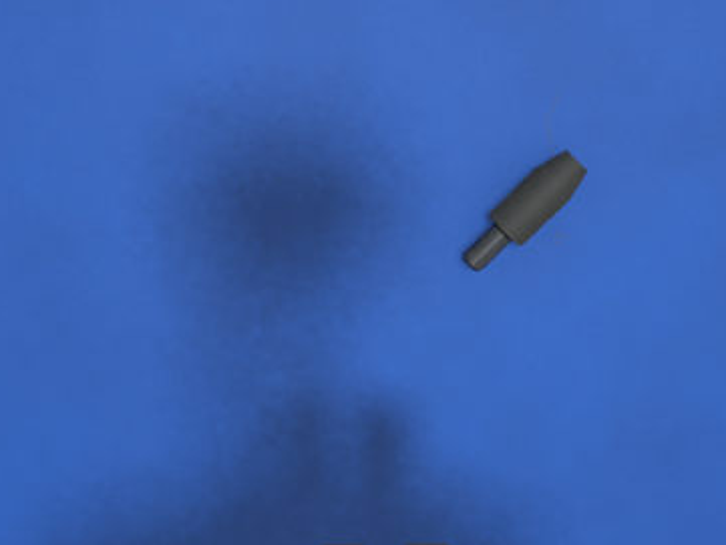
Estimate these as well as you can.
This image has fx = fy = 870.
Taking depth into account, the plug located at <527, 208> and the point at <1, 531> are 15.0 centimeters apart.
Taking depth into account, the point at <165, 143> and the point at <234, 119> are 1.6 centimeters apart.
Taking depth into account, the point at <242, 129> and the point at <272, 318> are 4.4 centimeters apart.
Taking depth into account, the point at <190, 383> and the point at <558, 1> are 11.8 centimeters apart.
